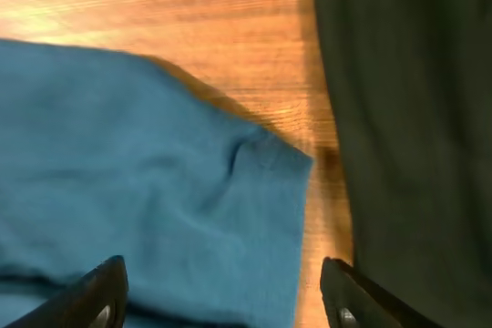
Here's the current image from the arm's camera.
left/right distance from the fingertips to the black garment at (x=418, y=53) 8.7 centimetres to the right, roughly.
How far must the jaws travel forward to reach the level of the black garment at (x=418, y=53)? The black garment at (x=418, y=53) is 7.3 centimetres ahead.
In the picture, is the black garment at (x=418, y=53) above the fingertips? Yes.
